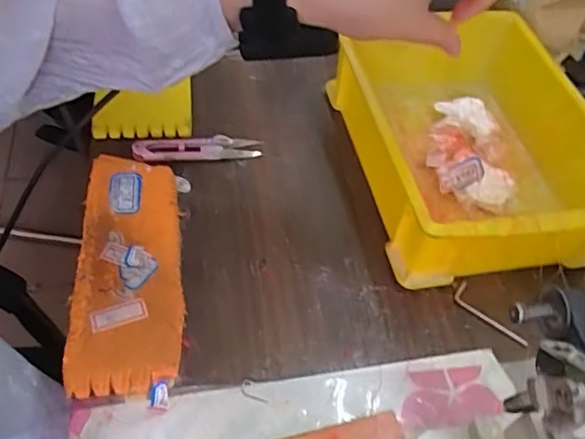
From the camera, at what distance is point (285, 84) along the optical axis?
54.4cm

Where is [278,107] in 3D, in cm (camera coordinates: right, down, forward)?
(-1.3, -10.1, 52.0)

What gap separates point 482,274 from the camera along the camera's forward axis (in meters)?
0.43

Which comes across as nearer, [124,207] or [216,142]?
[124,207]

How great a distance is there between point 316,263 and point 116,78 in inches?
7.42

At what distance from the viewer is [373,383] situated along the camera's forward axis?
14.32 inches

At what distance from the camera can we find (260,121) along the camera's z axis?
511 millimetres

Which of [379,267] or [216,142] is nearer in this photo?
[379,267]

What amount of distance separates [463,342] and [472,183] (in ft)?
0.43

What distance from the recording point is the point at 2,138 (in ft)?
3.87

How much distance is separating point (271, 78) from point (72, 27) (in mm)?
235

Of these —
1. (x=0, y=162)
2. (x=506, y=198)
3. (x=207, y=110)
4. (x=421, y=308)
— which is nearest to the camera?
(x=421, y=308)

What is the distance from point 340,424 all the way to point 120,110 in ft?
0.98

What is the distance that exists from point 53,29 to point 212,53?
95 mm

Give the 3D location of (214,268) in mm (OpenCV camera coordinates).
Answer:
(-56, 35, 409)

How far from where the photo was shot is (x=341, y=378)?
0.36m

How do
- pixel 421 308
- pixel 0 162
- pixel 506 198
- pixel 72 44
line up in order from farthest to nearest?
pixel 0 162
pixel 506 198
pixel 421 308
pixel 72 44

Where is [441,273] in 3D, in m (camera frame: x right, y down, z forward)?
(0.106, 0.038, 0.408)

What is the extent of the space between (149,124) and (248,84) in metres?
0.11

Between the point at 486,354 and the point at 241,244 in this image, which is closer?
the point at 486,354

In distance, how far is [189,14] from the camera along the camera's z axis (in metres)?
0.34

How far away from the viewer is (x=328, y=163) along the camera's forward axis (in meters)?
0.49

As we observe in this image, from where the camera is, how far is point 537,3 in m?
0.58
